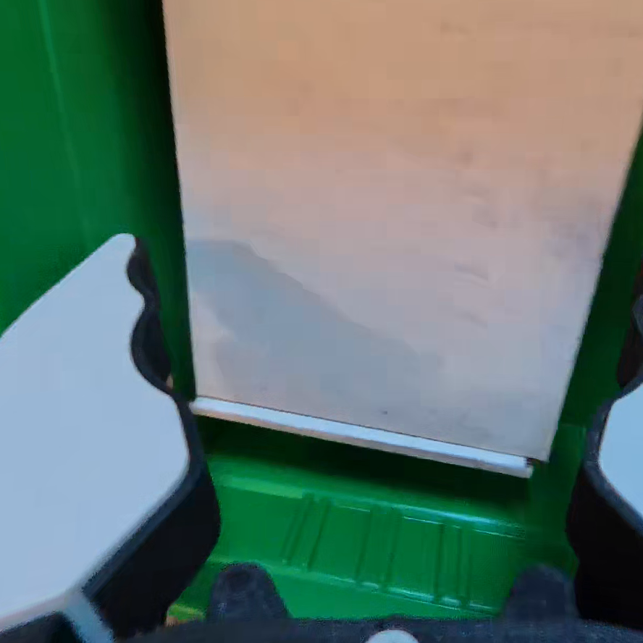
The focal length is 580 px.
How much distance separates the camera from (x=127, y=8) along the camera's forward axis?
13.1cm

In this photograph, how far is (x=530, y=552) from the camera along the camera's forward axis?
0.587 feet

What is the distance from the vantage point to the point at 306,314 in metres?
0.157

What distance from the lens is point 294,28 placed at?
11.9 centimetres

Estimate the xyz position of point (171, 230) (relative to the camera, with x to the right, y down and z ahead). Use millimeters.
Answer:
(-40, -26, 167)

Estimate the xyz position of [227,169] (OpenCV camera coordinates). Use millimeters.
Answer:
(-21, -37, 140)

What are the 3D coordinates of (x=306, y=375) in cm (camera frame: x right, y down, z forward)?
(-0.2, 1.4, 16.7)

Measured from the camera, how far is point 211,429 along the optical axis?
0.711 ft

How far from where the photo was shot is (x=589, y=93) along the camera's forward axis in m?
0.109

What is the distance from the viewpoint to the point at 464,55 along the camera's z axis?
0.368ft

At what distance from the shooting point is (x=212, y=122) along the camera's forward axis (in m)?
0.135

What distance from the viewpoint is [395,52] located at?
0.380 feet
